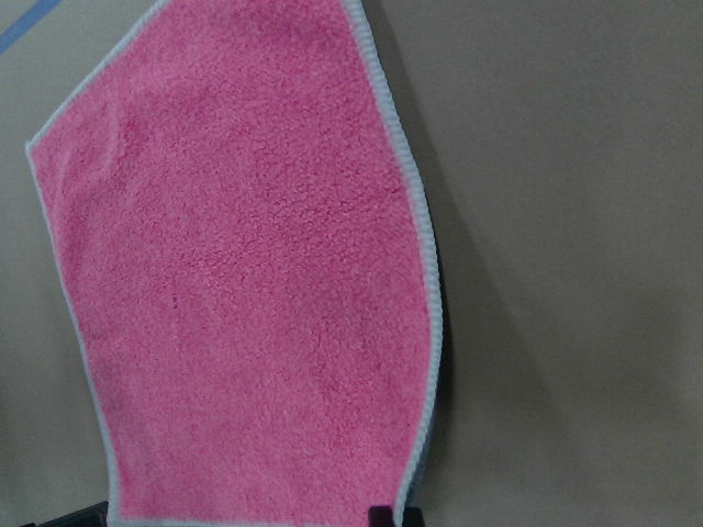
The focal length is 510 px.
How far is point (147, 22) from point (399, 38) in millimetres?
134

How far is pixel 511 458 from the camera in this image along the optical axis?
16.5 centimetres

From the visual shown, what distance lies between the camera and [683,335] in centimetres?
13.4

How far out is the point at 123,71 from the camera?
0.247 m

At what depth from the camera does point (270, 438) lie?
221 millimetres

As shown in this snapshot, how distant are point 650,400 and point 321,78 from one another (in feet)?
0.486

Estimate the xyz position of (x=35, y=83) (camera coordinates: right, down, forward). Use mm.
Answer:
(-186, -104, 296)

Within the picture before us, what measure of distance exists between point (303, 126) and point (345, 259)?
2.08 inches

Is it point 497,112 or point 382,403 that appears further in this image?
point 382,403

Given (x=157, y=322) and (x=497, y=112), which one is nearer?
(x=497, y=112)

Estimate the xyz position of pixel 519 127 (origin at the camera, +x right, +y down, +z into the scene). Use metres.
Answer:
(0.050, -0.040, 0.151)

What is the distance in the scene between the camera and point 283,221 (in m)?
0.202

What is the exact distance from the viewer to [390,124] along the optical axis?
0.173 m

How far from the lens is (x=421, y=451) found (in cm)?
17.4

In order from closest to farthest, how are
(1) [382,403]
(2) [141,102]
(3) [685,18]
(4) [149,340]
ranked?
1. (3) [685,18]
2. (1) [382,403]
3. (2) [141,102]
4. (4) [149,340]

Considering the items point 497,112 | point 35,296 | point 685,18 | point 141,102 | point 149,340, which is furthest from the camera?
point 35,296

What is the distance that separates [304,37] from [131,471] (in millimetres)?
250

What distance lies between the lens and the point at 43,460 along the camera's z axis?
355 millimetres

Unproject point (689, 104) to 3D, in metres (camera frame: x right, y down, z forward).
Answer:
(0.085, -0.040, 0.127)

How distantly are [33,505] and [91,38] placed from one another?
0.334 metres

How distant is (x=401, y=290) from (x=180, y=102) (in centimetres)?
13.4

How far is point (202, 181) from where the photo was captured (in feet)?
0.738
